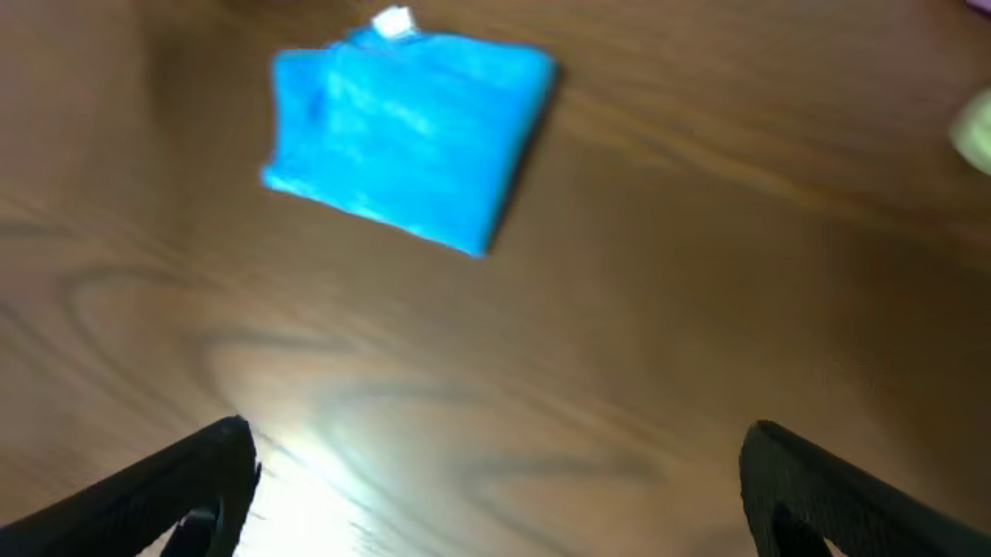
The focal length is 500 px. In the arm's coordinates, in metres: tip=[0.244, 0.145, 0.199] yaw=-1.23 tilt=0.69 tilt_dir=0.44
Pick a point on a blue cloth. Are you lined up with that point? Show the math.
Blue cloth: pixel (408, 110)
Where the gripper would land, going straight down: (522, 424)
Error right in the image ≈ -0.066 m
Error up in the image ≈ 0.185 m
Image right, in the arm's axes = (cos(yaw), sin(yaw)) = (cos(-1.23), sin(-1.23)) = (0.334, -0.942)
Image up, in the arm's axes = (-sin(yaw), cos(yaw)) = (0.942, 0.334)
Move = error right × image right + error up × image up = -0.066 × (0.334, -0.942) + 0.185 × (0.942, 0.334) = (0.152, 0.124) m
New position = tip + move = (0.244, 0.145) + (0.152, 0.124) = (0.396, 0.269) m
Length of the move = √(0.152² + 0.124²) = 0.196 m
Lined up (within 0.02 m)? 0.196 ≥ 0.02, so no
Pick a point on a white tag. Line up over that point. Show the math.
White tag: pixel (400, 28)
Where the gripper would land, going straight down: (522, 424)
Error right in the image ≈ -0.077 m
Error up in the image ≈ 0.251 m
Image right, in the arm's axes = (cos(yaw), sin(yaw)) = (cos(-1.23), sin(-1.23)) = (0.334, -0.942)
Image up, in the arm's axes = (-sin(yaw), cos(yaw)) = (0.942, 0.334)
Move = error right × image right + error up × image up = -0.077 × (0.334, -0.942) + 0.251 × (0.942, 0.334) = (0.211, 0.156) m
New position = tip + move = (0.244, 0.145) + (0.211, 0.156) = (0.455, 0.301) m
Length of the move = √(0.211² + 0.156²) = 0.262 m
Already lined up (within 0.02 m)? 0.262 ≥ 0.02, so no
